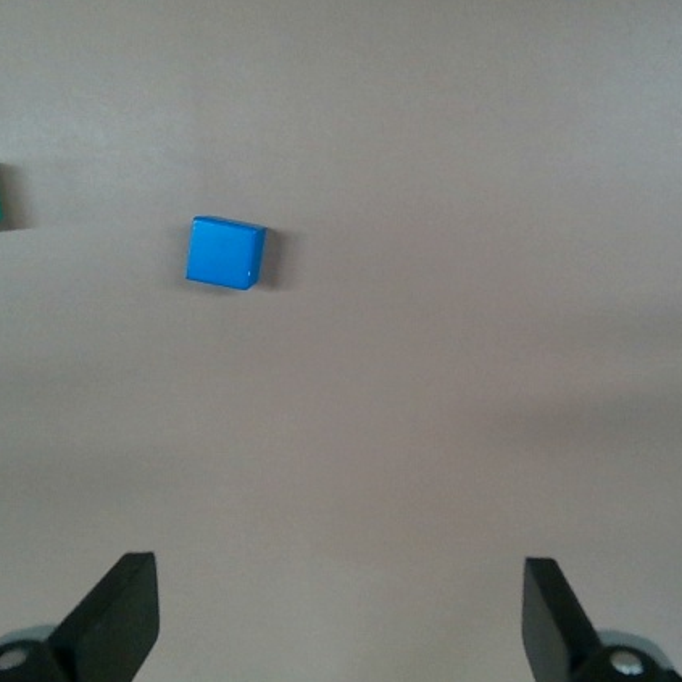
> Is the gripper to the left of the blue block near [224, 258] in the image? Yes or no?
no
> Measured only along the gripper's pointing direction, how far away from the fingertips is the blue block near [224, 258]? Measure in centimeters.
about 33.2 centimetres
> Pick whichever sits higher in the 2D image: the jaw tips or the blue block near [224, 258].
the blue block near [224, 258]
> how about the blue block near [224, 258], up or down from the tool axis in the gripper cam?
up
